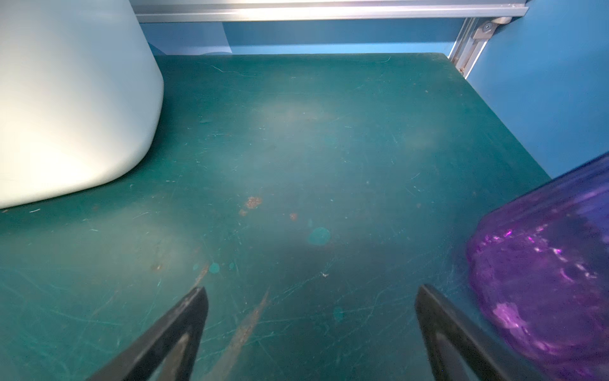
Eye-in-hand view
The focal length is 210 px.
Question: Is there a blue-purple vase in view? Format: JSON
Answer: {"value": true}

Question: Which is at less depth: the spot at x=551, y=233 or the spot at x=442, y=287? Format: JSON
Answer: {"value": "spot at x=551, y=233"}

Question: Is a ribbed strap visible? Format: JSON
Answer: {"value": false}

